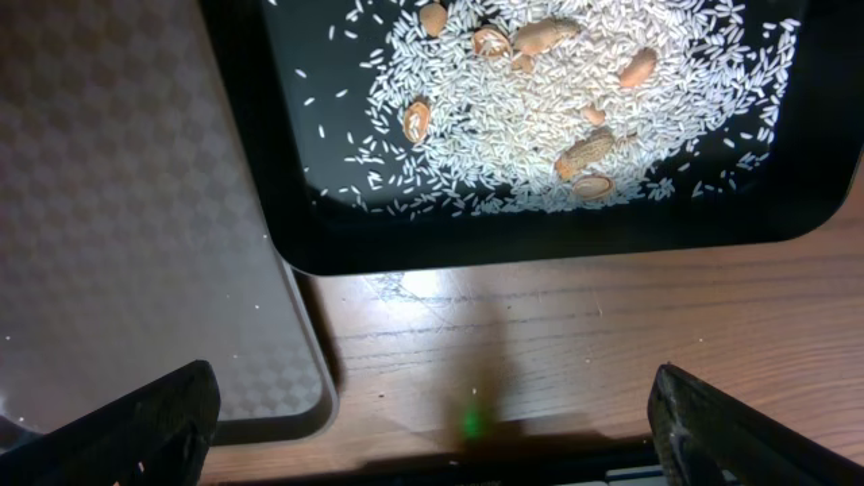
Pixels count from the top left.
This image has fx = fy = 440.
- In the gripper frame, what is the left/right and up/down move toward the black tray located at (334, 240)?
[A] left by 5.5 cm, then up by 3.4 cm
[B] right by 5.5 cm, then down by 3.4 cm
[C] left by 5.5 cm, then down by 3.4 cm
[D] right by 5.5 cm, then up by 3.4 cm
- C
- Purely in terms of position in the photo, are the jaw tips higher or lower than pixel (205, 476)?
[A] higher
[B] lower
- A
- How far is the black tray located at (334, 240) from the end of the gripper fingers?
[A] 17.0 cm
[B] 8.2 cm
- A
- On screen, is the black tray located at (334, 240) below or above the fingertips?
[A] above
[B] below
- A
